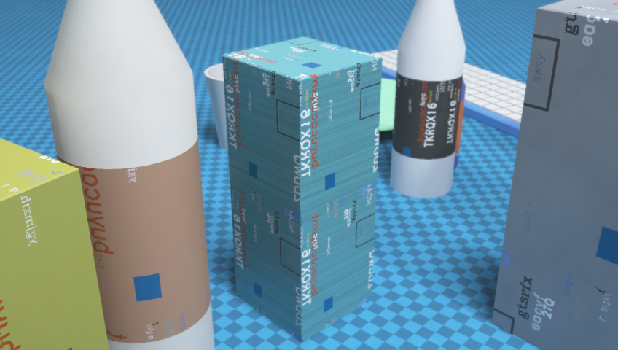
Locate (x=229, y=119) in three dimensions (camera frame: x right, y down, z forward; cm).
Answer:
(-5.1, -3.6, 42.3)

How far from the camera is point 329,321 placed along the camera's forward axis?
45.3 centimetres

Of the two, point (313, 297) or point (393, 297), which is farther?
point (393, 297)

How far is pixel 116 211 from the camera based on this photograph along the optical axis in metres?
0.342

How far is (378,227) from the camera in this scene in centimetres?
57.6

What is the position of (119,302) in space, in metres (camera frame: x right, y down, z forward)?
(-0.105, 0.071, 0.367)

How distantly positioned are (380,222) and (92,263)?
12.82 inches

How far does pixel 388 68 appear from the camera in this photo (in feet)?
3.151

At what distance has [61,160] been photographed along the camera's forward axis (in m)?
0.344

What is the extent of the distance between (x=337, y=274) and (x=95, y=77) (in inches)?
8.21

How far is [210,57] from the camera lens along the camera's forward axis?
107.0cm

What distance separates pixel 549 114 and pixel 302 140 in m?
0.142

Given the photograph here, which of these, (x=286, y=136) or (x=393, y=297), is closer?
(x=286, y=136)

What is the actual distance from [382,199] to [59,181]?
15.32 inches

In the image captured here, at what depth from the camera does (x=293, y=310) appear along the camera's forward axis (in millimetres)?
434

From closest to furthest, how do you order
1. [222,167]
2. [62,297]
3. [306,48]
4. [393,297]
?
[62,297] < [306,48] < [393,297] < [222,167]

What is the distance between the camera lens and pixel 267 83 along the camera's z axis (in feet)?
1.255
